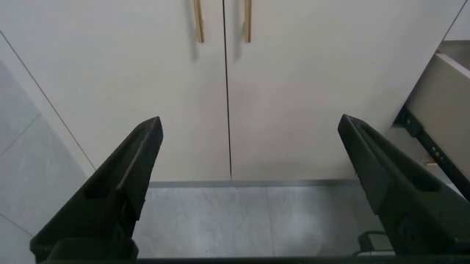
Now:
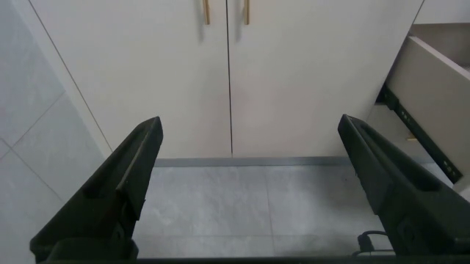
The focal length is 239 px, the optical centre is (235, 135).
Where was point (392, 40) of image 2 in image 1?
[417, 58]
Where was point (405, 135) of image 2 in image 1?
[424, 159]
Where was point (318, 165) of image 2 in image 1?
[324, 185]
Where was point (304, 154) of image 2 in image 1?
[310, 176]
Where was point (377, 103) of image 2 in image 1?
[396, 124]
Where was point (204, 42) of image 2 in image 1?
[198, 61]
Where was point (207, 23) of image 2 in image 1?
[201, 41]
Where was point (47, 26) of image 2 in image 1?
[9, 44]
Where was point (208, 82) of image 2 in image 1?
[204, 104]
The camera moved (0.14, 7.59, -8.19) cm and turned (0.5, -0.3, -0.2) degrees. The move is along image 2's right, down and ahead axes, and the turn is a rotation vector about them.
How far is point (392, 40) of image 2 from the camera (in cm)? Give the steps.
Match in image 1: (417, 58)
Lens distortion: small
Corrected for the turn = (417, 58) rotated by (-0.5, 0.3, 0.2) degrees = (419, 61)
Disparity in x = 419 − 392 = 27 px
Pixels from centre = 419 − 235 = 184 px
Depth = (focal length × move right − pixels from centre × move ahead) / disparity = (239 × 0.14 − 184 × (-8.19)) / 27 = (33.46 − (-1506.96)) / 27 = 1540.42 / 27 = 57.1 cm
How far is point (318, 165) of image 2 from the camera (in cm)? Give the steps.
Match in image 1: (324, 185)
Lens distortion: small
Corrected for the turn = (324, 185) rotated by (-0.5, 0.3, 0.2) degrees = (325, 188)
Disparity in y = 188 − 165 = 23 px
Pixels from centre = 188 − 135 = 53 px
Depth = (focal length × move down − pixels from centre × move ahead) / disparity = (239 × 7.59 − 53 × (-8.19)) / 23 = (1814.01 − (-434.07)) / 23 = 2248.08 / 23 = 97.7 cm
